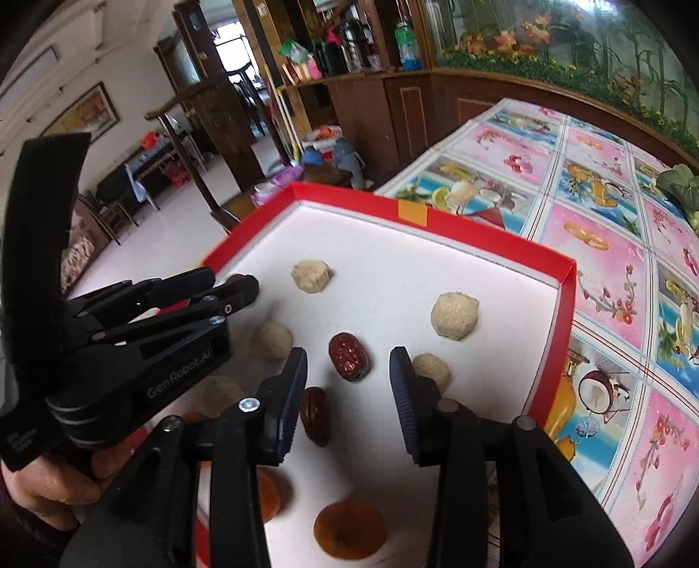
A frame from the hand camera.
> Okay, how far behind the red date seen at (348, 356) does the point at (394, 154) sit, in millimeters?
roughly 1250 millimeters
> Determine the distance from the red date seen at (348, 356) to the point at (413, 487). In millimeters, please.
roughly 77 millimeters
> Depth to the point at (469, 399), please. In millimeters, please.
roughly 121 millimeters
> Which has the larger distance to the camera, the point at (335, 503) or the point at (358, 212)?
the point at (358, 212)
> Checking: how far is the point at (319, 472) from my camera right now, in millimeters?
roughly 114 millimeters
